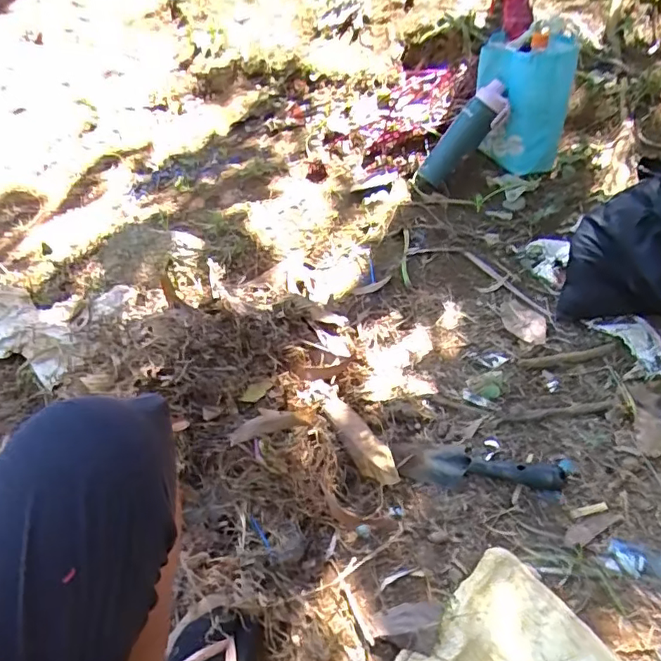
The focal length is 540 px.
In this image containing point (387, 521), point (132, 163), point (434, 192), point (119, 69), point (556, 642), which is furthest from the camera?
point (119, 69)

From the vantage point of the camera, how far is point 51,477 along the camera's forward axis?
0.308 metres

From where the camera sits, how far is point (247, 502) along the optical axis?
692 millimetres

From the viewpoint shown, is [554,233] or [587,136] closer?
[554,233]

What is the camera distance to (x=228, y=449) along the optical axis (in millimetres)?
690

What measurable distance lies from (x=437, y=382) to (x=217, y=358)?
349mm

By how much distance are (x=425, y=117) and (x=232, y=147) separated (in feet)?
1.618

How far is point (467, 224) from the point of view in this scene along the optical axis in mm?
1088

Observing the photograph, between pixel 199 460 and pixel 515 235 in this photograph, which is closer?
pixel 199 460

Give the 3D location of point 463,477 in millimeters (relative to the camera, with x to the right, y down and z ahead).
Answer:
(181, 200, 739)

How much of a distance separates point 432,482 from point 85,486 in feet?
1.750

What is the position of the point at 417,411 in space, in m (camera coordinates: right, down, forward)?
(0.131, 0.122, 0.817)

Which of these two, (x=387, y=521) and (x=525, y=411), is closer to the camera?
(x=387, y=521)

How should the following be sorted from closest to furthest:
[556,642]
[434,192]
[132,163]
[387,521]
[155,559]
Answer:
[155,559]
[556,642]
[387,521]
[434,192]
[132,163]

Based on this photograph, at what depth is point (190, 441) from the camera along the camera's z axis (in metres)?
0.693

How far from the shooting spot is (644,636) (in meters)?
0.618

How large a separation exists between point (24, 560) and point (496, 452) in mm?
625

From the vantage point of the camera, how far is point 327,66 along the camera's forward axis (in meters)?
1.488

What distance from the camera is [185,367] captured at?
0.714m

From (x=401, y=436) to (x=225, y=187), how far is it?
75.5cm

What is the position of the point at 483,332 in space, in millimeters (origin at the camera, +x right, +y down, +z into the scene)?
(259, 4, 919)

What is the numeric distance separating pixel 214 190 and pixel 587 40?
0.999 metres

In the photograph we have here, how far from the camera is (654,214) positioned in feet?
2.653
